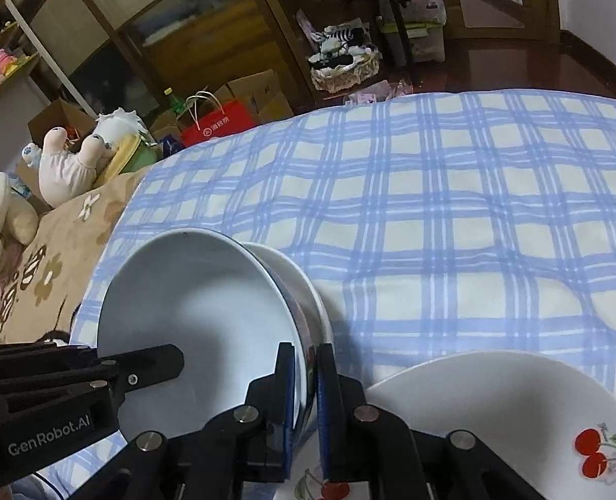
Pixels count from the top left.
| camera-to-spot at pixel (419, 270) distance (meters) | 0.18 |
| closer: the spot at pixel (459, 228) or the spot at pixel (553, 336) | spot at pixel (553, 336) |
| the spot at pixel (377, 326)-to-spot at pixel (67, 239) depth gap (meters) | 0.32 |
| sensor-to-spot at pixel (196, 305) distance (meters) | 0.15 |
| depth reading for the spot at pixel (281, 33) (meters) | 1.01 |
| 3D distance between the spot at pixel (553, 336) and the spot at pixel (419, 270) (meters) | 0.09 |
